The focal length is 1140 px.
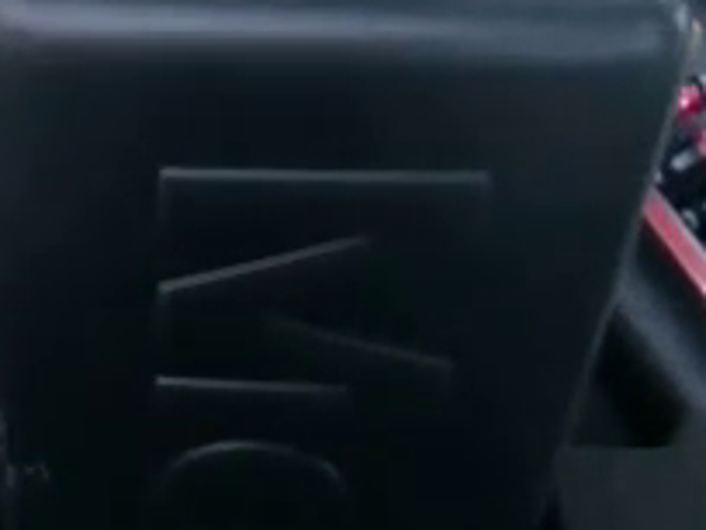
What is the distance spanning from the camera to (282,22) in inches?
2.09

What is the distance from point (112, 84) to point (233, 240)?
0.011m

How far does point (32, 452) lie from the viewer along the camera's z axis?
0.067 m

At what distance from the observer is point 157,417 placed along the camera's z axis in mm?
66

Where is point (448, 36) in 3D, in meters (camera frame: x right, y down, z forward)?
(0.004, -0.011, 0.055)

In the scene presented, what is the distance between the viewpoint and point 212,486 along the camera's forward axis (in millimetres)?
70

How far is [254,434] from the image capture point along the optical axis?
68 millimetres

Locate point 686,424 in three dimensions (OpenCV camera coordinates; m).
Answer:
(0.024, 0.011, 0.091)

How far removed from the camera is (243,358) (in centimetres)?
6.4

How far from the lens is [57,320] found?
0.200ft

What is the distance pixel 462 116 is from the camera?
57mm

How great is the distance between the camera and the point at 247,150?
5.6 cm

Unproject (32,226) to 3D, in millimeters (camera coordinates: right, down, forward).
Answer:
(-17, -2, 57)
